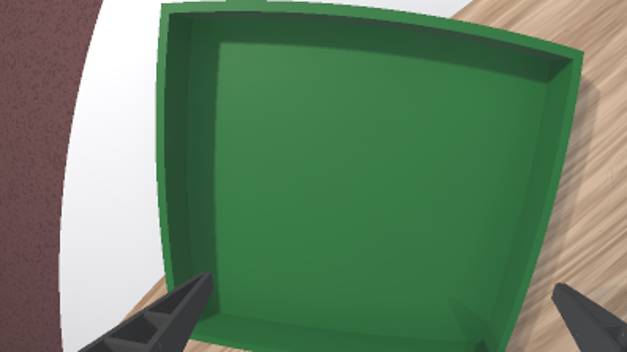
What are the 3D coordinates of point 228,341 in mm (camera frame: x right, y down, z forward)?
(-69, 127, 279)

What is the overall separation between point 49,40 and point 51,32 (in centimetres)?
2.6

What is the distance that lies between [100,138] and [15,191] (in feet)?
4.302

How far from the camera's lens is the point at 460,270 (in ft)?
0.895

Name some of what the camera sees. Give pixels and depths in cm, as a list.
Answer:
- tray [357,177]: 26.6 cm

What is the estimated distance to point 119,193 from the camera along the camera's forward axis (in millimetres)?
303

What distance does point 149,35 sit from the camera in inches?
10.45

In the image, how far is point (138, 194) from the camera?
0.301m

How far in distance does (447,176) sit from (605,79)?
0.143 metres

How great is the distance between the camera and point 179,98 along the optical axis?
257 millimetres

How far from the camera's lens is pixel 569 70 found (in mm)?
197

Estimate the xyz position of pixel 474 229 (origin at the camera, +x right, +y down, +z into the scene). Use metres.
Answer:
(0.116, 0.038, 0.263)

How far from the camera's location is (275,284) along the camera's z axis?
0.298 m

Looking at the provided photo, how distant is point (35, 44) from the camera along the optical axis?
1.025 meters
